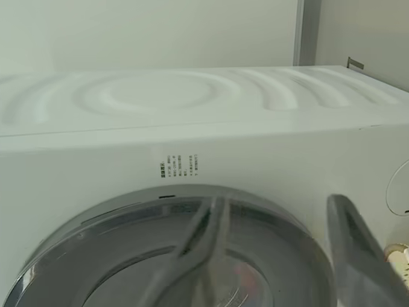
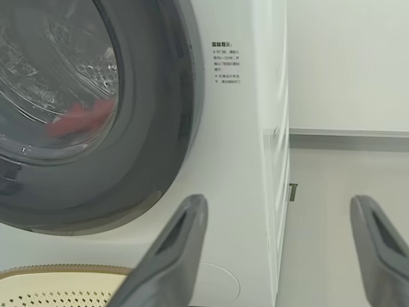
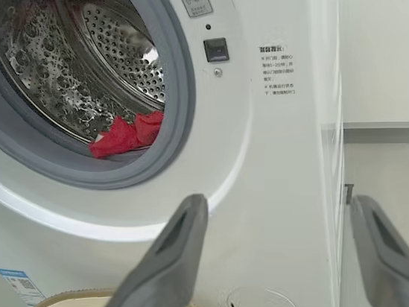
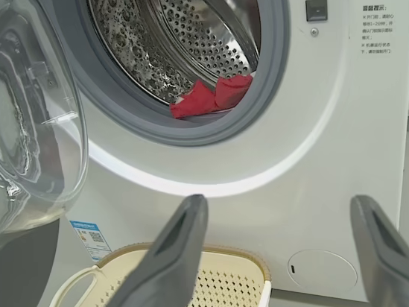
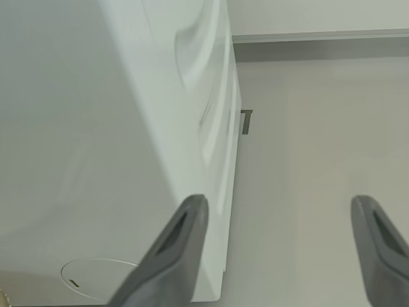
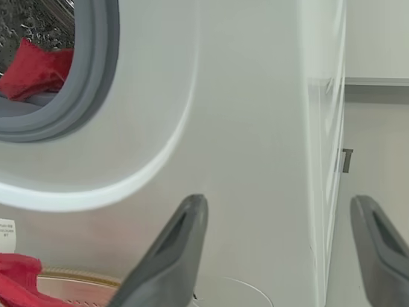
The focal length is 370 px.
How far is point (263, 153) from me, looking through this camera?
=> 27.4 centimeters or so.
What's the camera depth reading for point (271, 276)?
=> That's 35.6 centimeters.
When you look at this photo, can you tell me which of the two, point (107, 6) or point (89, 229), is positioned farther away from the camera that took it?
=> Point (89, 229), it's more distant.
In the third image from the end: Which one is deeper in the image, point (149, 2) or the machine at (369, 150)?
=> Point (149, 2) is the farther one.
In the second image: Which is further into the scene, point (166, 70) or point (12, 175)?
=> It would be point (12, 175).
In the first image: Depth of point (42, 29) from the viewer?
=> The depth is 91.1 centimeters.
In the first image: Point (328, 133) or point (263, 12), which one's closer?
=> Looks like point (328, 133).
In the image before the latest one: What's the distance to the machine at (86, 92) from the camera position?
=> Looks like 24.7 centimeters.
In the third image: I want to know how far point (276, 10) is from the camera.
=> It's roughly 29.7 centimeters from the lens.
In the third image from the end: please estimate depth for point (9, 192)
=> Around 28.9 centimeters.
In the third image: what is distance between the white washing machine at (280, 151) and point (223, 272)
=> Looks like 20.3 centimeters.
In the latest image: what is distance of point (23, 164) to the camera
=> Estimated at 39.5 centimeters.
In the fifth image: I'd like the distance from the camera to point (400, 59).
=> Close to 79.5 centimeters.
